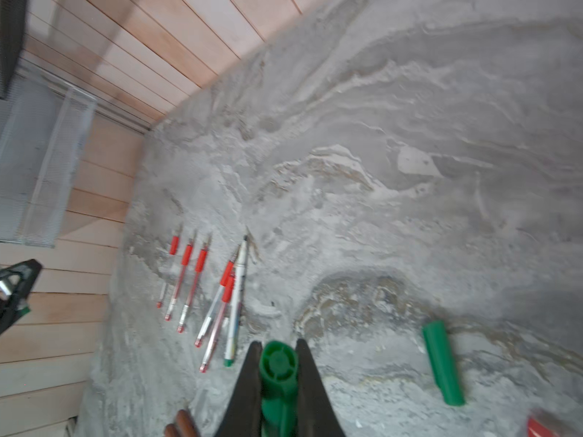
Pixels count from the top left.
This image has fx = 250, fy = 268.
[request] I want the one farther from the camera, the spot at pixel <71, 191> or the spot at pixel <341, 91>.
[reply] Looks like the spot at pixel <71, 191>.
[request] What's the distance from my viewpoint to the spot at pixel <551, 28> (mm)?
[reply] Somewhere near 167mm.
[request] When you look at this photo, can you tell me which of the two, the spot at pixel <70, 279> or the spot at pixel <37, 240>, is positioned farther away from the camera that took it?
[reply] That would be the spot at pixel <70, 279>.
